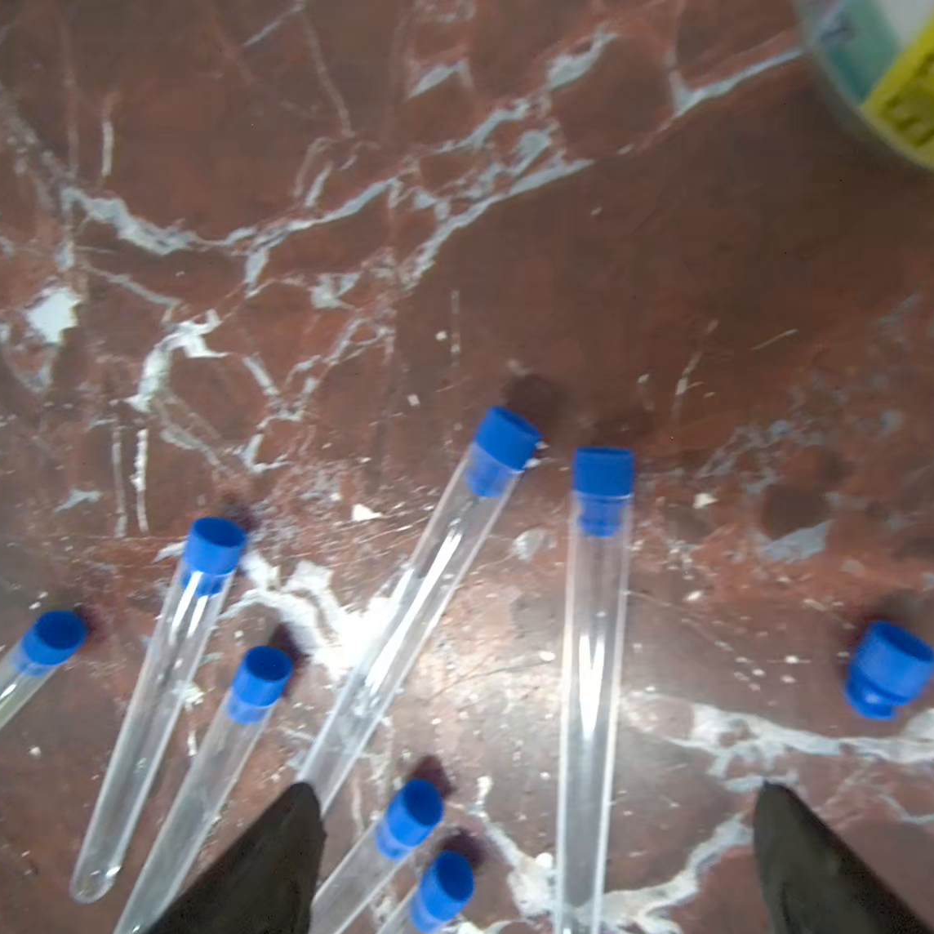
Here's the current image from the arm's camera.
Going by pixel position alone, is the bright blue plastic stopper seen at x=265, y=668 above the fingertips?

yes

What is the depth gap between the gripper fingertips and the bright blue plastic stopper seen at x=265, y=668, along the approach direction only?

69 mm

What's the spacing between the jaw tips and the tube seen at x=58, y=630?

191 mm

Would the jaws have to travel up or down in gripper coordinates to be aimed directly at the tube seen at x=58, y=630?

down

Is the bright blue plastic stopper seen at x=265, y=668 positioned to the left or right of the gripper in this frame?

left

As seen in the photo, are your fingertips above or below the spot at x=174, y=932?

above

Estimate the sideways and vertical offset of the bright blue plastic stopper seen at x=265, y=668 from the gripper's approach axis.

85 mm to the left; 36 mm down

